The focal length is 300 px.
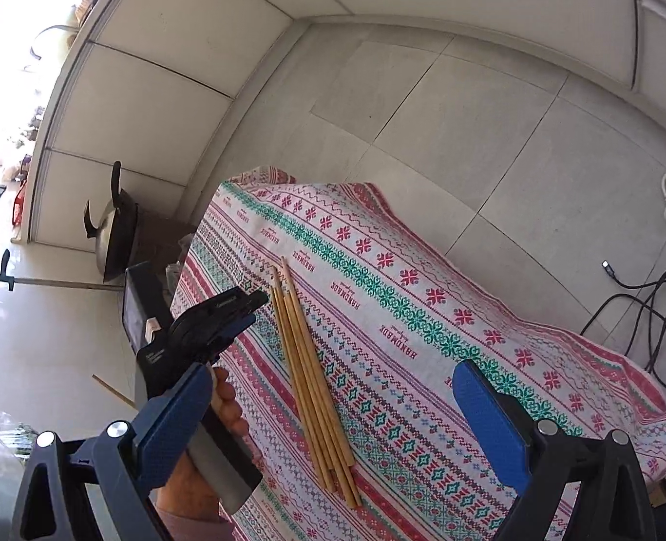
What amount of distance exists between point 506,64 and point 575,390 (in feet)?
2.033

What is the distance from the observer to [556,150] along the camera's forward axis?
374 mm

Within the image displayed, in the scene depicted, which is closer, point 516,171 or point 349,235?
point 349,235

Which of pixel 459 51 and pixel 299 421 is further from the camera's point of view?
pixel 459 51

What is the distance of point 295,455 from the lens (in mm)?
294

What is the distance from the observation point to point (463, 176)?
0.491 metres

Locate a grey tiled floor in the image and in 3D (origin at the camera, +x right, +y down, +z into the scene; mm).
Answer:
(460, 121), at (250, -295, 502)

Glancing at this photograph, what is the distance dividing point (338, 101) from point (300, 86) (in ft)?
0.781

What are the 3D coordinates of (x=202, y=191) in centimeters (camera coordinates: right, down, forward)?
(-55.9, -34.5, 117.5)

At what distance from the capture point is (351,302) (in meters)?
0.281

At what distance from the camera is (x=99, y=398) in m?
0.593

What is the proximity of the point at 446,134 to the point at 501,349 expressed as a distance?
480 mm

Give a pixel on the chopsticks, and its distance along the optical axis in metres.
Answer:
[312,380], 0.289 metres

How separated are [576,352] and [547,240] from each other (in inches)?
9.53

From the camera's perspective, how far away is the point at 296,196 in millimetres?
366

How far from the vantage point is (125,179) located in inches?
36.38

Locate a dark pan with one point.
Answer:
(114,233)

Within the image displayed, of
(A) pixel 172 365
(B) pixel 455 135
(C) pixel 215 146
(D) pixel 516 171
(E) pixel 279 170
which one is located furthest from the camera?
(C) pixel 215 146

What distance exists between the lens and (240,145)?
105.3cm

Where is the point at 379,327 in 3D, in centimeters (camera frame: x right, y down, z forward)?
(4.0, 4.9, 25.4)
